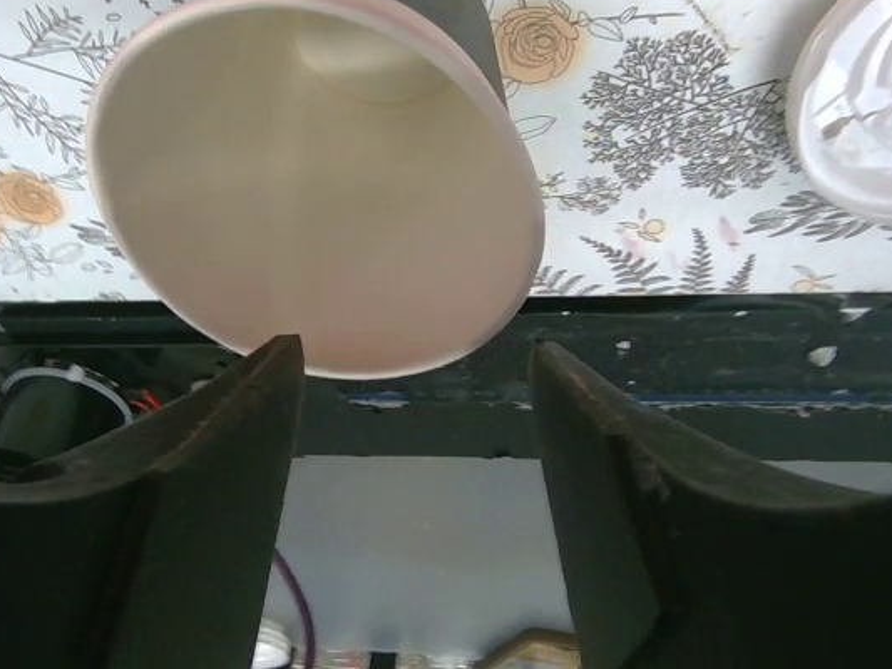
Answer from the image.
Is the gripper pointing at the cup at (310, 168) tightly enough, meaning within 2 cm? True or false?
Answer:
False.
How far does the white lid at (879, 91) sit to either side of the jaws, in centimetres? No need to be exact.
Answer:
Looks like 14 cm right.
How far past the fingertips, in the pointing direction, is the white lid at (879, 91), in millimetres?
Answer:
90 mm from the fingertips.
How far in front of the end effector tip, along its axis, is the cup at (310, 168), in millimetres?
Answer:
Roughly 58 mm.
